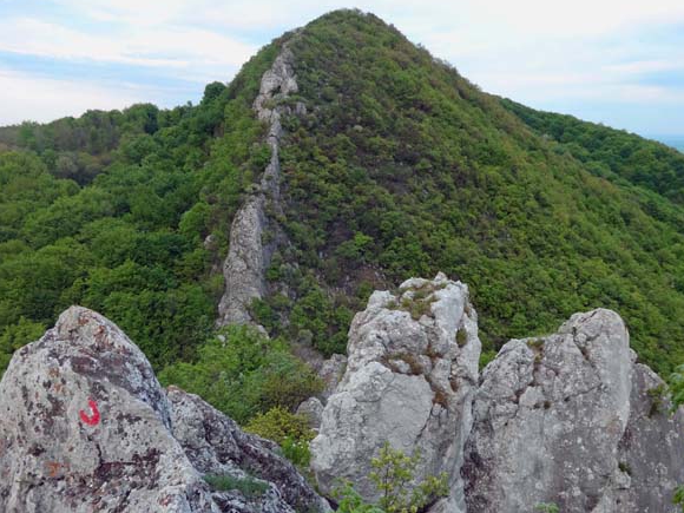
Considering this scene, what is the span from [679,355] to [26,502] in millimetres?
27283

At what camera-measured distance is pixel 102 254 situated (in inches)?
1036

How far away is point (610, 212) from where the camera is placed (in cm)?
3609

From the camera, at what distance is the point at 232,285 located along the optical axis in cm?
2206

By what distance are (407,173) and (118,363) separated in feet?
89.3

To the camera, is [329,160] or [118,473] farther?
[329,160]

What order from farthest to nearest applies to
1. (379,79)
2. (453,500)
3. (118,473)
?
1. (379,79)
2. (453,500)
3. (118,473)

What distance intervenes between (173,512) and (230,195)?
22.3 metres

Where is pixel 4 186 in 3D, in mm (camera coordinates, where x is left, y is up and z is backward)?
(23612, 4838, -34732)

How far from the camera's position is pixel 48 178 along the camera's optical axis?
119 feet

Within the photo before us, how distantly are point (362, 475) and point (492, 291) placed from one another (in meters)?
17.1

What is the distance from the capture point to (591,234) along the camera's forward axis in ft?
103

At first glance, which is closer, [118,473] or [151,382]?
[118,473]

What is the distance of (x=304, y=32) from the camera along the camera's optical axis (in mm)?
40957

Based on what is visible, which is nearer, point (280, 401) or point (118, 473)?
point (118, 473)

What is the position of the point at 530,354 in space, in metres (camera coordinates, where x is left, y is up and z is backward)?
(-5.29, -2.75, -13.40)

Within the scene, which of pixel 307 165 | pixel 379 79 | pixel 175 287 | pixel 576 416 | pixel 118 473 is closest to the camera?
pixel 118 473

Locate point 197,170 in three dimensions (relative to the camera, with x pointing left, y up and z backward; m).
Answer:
(9.40, 5.59, -32.10)

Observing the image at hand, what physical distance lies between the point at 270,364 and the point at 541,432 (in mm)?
8888

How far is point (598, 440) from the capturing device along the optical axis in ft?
39.2

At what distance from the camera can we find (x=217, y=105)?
3750cm

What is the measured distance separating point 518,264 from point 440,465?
747 inches

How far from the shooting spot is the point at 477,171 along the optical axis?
1282 inches
